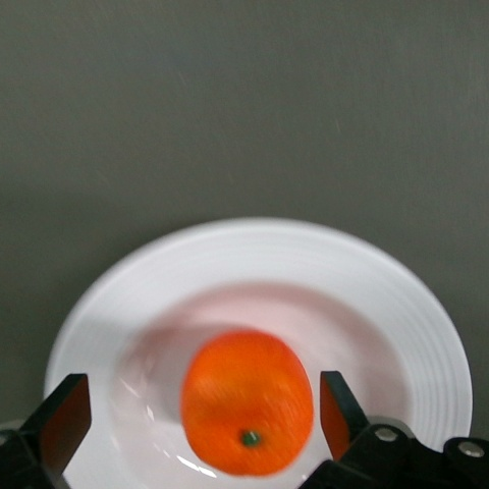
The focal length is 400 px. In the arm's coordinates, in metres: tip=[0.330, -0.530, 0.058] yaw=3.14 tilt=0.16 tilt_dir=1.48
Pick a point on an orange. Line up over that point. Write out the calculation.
Orange: at (247, 410)
Spot straight below the gripper: (207, 387)
Error right in the image: about 0.017 m
Error up in the image: about -0.007 m
Image right, in the arm's axes = (cos(yaw), sin(yaw)) = (cos(3.14), sin(3.14)) = (-1.000, 0.002)
Image up, in the arm's axes = (-sin(yaw), cos(yaw)) = (-0.002, -1.000)
Move = error right * image right + error up * image up = 0.017 * (-1.000, 0.002) + (-0.007) * (-0.002, -1.000) = (-0.017, 0.007) m
Goal = tip + move = (0.330, -0.530) + (-0.017, 0.007) = (0.313, -0.523) m
Length of the move = sqrt((-0.017)^2 + 0.007^2) = 0.018 m
Lined up before the move (within 0.02 m)? 0.018 < 0.02, so yes
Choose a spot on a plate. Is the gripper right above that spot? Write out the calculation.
Plate: at (304, 282)
Spot straight below the gripper: (207, 387)
Error right in the image: about 0.046 m
Error up in the image: about 0.036 m
Image right, in the arm's axes = (cos(yaw), sin(yaw)) = (cos(3.14), sin(3.14)) = (-1.000, 0.002)
Image up, in the arm's axes = (-sin(yaw), cos(yaw)) = (-0.002, -1.000)
Move = error right * image right + error up * image up = 0.046 * (-1.000, 0.002) + 0.036 * (-0.002, -1.000) = (-0.046, -0.036) m
Goal = tip + move = (0.330, -0.530) + (-0.046, -0.036) = (0.284, -0.566) m
Length of the move = sqrt((-0.046)^2 + (-0.036)^2) = 0.058 m
Lined up (within 0.02 m)? 0.058 >= 0.02, so no
